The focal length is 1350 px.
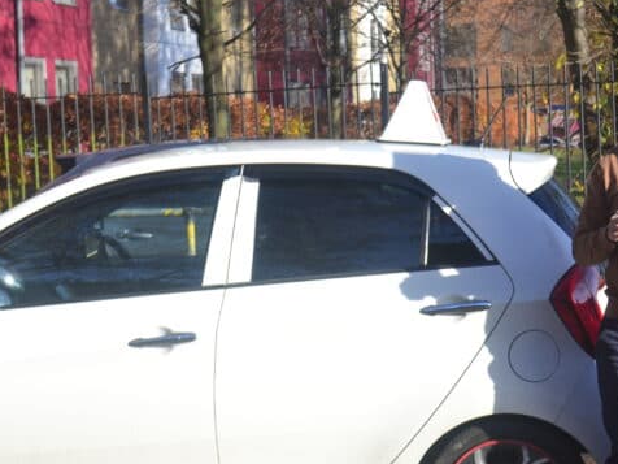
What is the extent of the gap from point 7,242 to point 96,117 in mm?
12904

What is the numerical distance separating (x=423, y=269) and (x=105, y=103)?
8.29 m

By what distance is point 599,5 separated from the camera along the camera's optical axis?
50.0 ft

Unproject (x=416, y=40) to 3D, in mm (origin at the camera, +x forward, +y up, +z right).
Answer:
(31969, 4519, 2537)

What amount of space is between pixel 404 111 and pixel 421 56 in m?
28.0

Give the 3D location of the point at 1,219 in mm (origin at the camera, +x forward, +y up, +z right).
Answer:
(5406, 52, -1218)

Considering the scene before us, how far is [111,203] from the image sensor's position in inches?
213

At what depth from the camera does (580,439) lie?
5.00 metres

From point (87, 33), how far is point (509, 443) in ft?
82.9

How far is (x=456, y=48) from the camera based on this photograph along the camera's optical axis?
137ft

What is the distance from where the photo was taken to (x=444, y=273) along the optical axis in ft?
16.8

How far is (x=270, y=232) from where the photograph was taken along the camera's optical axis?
527 cm

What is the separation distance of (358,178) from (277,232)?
385 mm

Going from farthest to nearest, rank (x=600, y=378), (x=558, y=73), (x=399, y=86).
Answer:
(x=399, y=86) > (x=558, y=73) > (x=600, y=378)

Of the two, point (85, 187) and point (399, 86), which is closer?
point (85, 187)

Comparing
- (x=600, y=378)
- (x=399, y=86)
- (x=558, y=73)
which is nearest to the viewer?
(x=600, y=378)

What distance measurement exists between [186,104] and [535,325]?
8.14m

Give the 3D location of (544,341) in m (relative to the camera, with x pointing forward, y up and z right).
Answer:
(5.02, -0.41, 0.88)

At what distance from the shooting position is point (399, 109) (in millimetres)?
5862

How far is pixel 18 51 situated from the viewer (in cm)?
2482

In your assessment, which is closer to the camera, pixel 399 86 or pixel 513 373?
pixel 513 373

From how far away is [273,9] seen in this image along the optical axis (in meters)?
30.8
